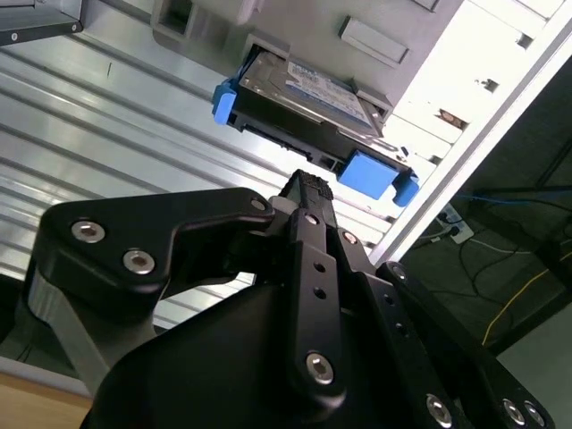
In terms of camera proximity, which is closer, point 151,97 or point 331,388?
point 331,388

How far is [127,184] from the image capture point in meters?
0.380

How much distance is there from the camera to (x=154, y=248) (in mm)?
78

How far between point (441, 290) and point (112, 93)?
59.41 inches

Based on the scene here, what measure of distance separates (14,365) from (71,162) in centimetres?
74.5

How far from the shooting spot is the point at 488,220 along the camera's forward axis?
1.286 meters

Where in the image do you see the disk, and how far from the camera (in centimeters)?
(304, 94), 20.7 centimeters

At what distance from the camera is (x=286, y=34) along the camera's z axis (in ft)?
0.946

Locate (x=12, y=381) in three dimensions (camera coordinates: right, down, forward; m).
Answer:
(-0.623, 0.388, 0.803)

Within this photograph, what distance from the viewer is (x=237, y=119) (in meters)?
0.179

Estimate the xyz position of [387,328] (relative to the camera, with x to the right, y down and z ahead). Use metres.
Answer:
(0.025, 0.028, 0.085)

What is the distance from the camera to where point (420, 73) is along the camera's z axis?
1.013 feet

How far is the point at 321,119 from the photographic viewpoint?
0.184 metres

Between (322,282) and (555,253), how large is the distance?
5.116ft

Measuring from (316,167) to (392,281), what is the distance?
256mm

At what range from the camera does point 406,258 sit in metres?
1.429

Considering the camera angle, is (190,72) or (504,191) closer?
(190,72)

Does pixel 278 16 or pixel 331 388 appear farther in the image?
pixel 278 16
